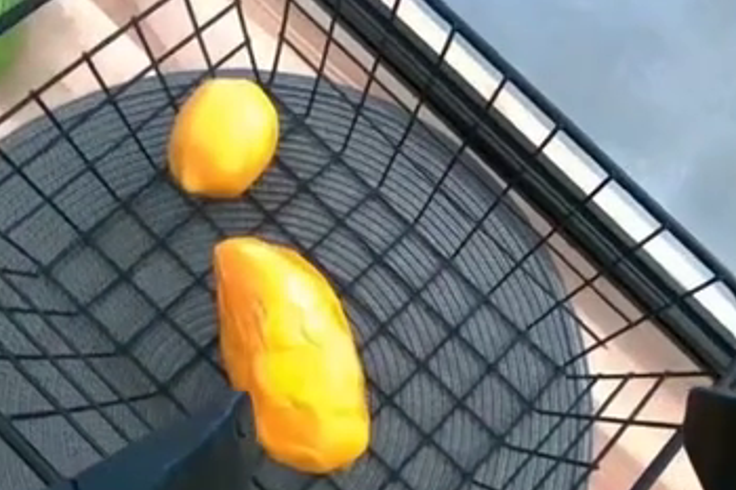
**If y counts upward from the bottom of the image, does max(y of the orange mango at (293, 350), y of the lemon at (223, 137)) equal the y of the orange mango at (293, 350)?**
no

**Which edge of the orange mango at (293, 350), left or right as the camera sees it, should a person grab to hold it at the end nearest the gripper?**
right

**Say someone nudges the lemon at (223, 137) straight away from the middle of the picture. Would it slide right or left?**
left

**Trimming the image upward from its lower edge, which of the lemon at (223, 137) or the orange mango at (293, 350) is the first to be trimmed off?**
the orange mango

